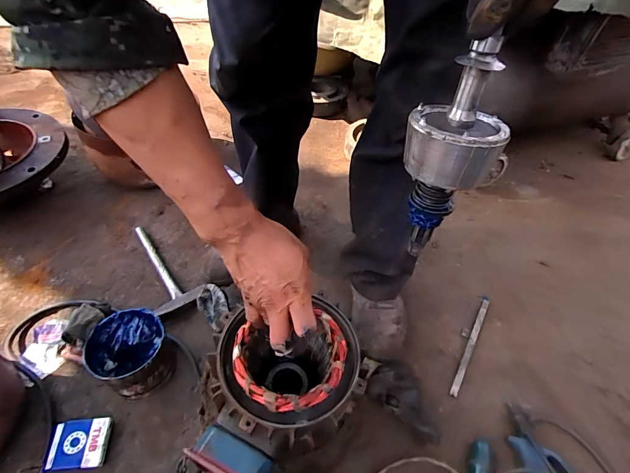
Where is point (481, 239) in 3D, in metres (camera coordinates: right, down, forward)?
(0.436, 0.009, 0.904)

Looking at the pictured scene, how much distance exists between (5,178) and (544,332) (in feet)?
3.99

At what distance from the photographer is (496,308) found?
0.76 m

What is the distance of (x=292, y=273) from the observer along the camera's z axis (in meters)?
0.36

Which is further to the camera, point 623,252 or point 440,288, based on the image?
point 623,252

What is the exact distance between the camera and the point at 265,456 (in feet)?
1.22

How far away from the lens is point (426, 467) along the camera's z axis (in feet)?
1.82

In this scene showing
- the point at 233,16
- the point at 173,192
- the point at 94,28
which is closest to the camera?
the point at 94,28

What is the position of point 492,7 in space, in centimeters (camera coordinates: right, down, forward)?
(14.4, -18.6, 27.9)

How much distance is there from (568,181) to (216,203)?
121.1cm

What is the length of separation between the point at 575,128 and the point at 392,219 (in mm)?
1034

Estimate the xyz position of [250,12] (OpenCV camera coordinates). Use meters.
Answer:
(-0.081, -0.281, 0.431)

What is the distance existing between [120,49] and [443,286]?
2.521 ft

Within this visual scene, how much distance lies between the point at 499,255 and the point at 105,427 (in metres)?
0.91

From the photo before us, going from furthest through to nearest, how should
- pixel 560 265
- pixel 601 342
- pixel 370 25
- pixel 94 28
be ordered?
pixel 370 25 > pixel 560 265 > pixel 601 342 > pixel 94 28

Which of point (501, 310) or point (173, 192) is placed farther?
point (501, 310)

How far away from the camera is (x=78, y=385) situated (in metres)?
0.62

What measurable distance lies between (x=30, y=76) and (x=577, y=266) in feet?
6.03

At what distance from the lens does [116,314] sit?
60.2cm

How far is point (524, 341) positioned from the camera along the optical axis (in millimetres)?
719

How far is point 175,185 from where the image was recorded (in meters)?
0.32

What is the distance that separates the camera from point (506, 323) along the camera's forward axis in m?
0.74

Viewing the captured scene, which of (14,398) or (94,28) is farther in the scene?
(14,398)
